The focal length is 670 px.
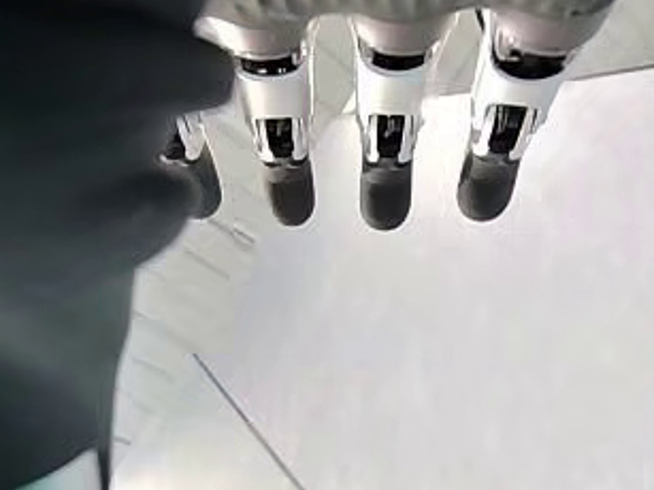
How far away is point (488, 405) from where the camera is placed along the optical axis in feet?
2.198

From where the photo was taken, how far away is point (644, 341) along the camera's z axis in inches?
22.34

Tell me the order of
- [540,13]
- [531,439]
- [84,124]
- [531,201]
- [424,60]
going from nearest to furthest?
1. [84,124]
2. [540,13]
3. [424,60]
4. [531,439]
5. [531,201]

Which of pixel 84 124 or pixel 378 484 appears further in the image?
pixel 378 484

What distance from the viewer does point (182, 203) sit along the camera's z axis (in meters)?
0.074

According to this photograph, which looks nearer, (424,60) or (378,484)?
(424,60)

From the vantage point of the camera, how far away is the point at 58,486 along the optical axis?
0.158m

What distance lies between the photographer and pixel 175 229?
0.075 meters

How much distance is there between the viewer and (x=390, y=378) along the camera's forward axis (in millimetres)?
801

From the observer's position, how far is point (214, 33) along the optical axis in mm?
133

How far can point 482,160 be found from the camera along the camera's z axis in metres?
0.178

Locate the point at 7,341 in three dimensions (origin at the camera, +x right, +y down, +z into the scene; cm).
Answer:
(-3.6, 1.1, 7.7)

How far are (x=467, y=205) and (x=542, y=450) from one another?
18.74 inches

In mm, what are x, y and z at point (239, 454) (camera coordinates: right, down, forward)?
(-127, 303, 942)

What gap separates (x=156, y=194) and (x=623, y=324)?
60.1 centimetres

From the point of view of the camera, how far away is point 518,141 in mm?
170

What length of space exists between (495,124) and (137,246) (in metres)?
0.116

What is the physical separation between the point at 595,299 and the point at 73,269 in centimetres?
63.4

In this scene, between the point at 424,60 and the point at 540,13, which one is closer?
the point at 540,13

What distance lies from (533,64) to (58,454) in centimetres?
11.6

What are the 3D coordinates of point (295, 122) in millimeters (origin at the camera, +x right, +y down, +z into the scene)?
(-8, -30, 173)

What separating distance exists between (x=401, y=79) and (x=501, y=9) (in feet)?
0.154

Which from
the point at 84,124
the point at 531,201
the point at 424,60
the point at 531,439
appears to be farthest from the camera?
the point at 531,201
